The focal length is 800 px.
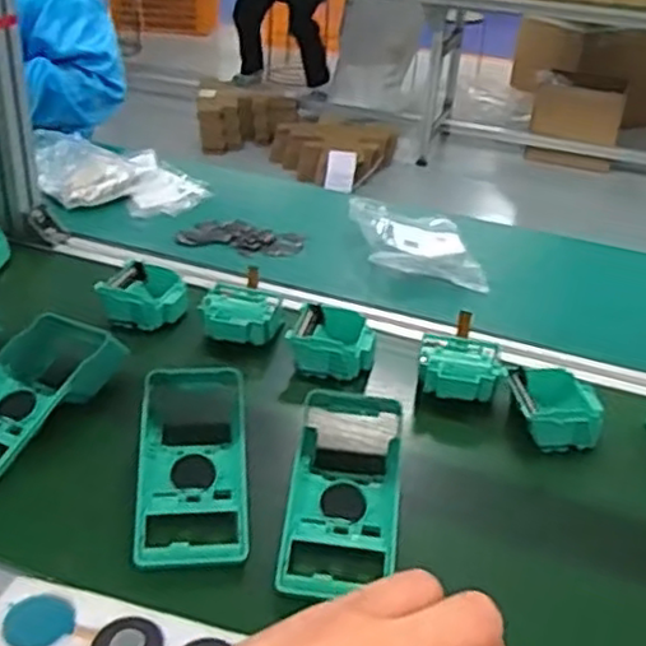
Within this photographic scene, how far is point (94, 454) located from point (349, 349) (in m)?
0.254

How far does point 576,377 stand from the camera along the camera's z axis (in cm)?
76.4

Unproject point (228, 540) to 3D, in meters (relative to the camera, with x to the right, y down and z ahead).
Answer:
(-0.071, 0.162, 0.605)

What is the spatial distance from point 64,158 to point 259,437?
0.672 metres

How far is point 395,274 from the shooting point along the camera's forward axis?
0.984 m

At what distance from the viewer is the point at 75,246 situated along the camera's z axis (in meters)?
1.038

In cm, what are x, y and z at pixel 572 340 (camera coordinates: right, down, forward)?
(27.2, 1.8, 88.2)

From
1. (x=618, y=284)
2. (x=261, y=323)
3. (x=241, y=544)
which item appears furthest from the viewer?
(x=618, y=284)

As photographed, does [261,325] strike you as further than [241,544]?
Yes

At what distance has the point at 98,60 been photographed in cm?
142.2

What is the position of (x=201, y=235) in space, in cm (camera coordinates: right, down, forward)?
(-16.0, -11.6, 104.5)

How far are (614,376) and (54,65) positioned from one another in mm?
1065

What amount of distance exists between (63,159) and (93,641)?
92.4 centimetres

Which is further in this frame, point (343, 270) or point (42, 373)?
point (343, 270)

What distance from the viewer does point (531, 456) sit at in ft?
2.340

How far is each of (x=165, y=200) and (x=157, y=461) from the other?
0.574 meters

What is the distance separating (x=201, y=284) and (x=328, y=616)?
26.46 inches

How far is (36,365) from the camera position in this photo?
75.6 cm

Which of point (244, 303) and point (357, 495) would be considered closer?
point (357, 495)

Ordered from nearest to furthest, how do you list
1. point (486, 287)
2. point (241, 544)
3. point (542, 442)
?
1. point (241, 544)
2. point (542, 442)
3. point (486, 287)

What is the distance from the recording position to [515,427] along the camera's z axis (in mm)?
755

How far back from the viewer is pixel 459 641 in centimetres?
23.7

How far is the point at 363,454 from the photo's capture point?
28.24 inches
